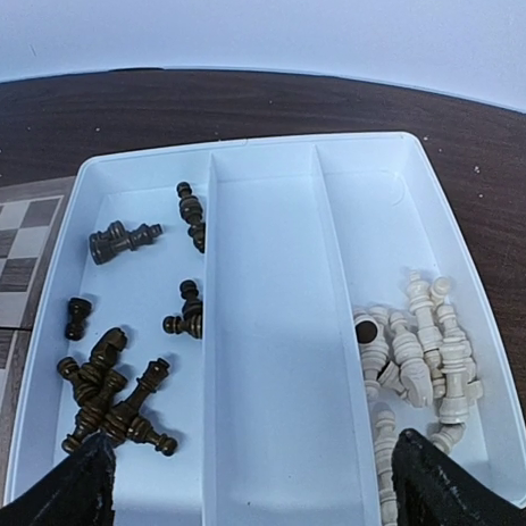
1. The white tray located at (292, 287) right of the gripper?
yes
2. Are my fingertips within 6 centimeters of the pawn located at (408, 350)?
no
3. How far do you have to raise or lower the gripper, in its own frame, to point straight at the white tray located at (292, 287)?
Shift 0.036 meters down.
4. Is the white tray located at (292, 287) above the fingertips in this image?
Yes.
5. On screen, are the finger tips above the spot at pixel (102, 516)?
Yes.
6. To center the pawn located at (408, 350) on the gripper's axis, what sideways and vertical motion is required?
Move the gripper 0.088 meters right and 0.045 meters down.
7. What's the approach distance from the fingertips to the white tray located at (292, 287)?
0.157 meters ahead.
